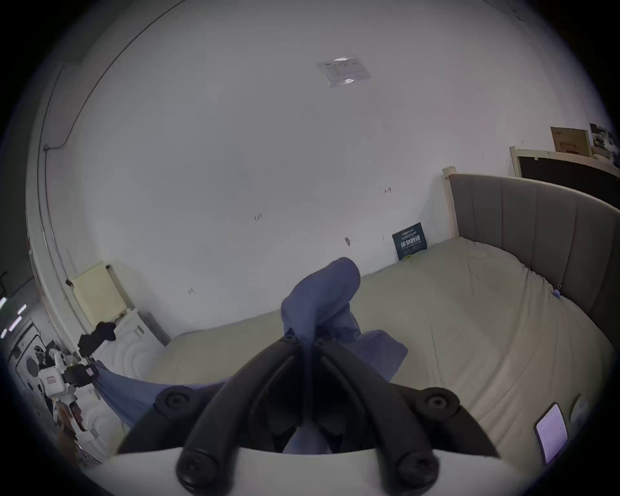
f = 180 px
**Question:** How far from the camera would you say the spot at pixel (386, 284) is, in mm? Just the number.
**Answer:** 731

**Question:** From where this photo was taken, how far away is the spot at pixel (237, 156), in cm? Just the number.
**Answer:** 73.6

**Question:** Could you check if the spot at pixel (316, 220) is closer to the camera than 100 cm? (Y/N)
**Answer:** Y

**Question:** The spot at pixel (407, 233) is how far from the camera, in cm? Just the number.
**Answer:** 85.1

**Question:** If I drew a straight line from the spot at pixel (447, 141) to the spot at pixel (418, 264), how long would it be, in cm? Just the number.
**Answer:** 68.2

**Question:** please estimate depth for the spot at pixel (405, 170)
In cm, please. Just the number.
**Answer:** 75.1

